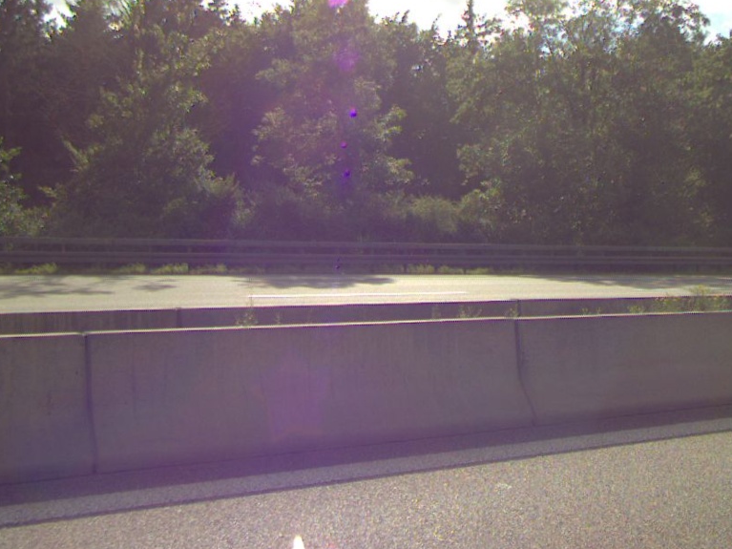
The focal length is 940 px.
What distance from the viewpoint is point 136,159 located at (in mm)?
37159

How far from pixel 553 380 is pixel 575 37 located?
140 feet

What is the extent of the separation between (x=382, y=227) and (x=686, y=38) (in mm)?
20746

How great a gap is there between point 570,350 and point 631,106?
41728 millimetres

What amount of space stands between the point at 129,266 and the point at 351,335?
885 inches

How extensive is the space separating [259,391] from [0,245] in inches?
663

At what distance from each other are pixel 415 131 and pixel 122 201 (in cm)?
3949

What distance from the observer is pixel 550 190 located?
141ft

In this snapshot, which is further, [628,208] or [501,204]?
[628,208]

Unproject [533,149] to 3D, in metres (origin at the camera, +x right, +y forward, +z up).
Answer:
(7.56, 42.81, 5.50)

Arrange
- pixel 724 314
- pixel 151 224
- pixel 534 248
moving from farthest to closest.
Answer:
pixel 534 248, pixel 151 224, pixel 724 314

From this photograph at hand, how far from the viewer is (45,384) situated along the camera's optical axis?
18.9 feet

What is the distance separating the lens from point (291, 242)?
3728 cm

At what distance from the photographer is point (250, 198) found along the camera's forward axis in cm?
3667

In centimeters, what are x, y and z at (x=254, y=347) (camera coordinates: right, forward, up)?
(-78, 651, -48)

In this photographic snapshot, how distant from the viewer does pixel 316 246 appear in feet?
125

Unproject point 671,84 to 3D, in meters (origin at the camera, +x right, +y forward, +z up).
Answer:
(16.79, 51.83, 10.07)

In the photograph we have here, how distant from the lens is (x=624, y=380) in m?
8.25

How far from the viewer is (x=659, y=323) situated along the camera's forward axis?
8.66 metres

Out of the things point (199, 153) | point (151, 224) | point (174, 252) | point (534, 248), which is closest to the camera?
point (174, 252)

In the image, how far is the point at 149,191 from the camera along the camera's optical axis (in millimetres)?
36977

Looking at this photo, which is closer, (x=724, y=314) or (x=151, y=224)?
(x=724, y=314)

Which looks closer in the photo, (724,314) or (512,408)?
(512,408)
